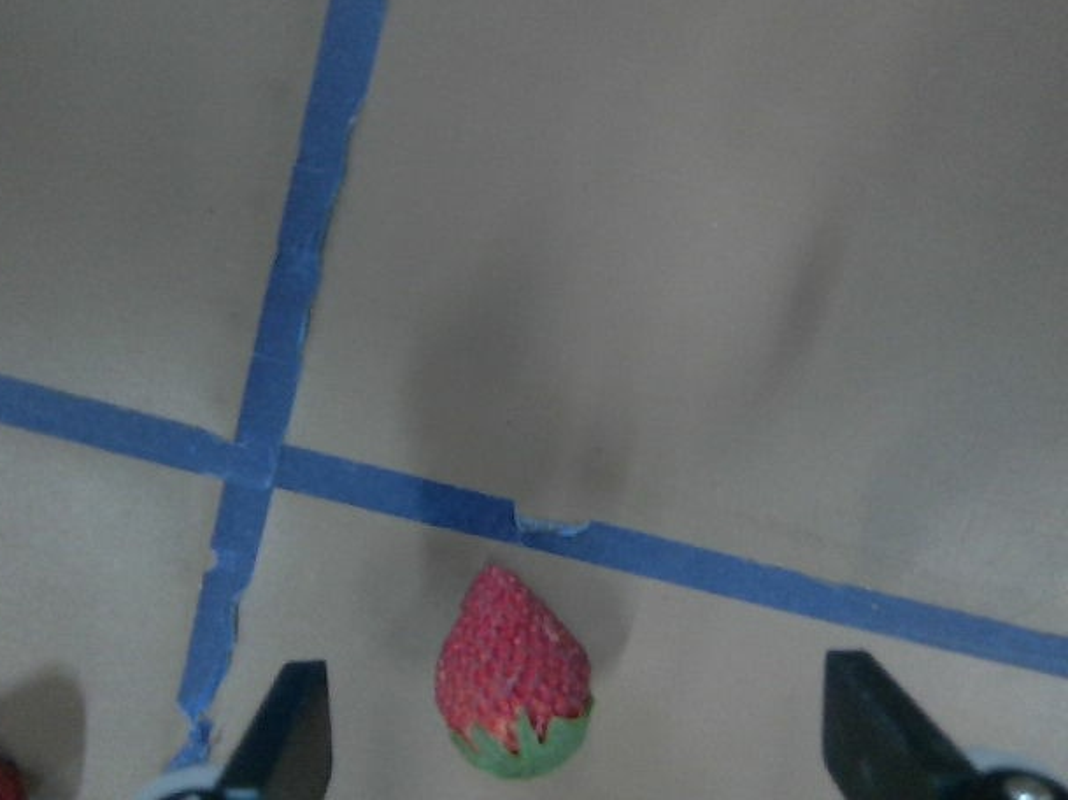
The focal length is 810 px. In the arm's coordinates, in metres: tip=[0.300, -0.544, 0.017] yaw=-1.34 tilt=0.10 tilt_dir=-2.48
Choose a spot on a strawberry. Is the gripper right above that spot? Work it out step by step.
Strawberry: pixel (512, 667)
Where the gripper would land: (571, 675)
Gap right in the image ~ -0.012 m
Gap up in the image ~ 0.007 m
Image right, in the arm's axes = (cos(yaw), sin(yaw)) = (cos(-1.34), sin(-1.34)) = (0.229, -0.973)
Image up, in the arm's axes = (-sin(yaw), cos(yaw)) = (0.973, 0.229)
Move = gap right * image right + gap up * image up = -0.012 * (0.229, -0.973) + 0.007 * (0.973, 0.229) = (0.004, 0.013) m
Goal = tip + move = (0.300, -0.544) + (0.004, 0.013) = (0.304, -0.531) m
Length of the move = sqrt(0.004**2 + 0.013**2) = 0.014 m
Lined up (within 0.02 m)? 0.014 < 0.02, so yes
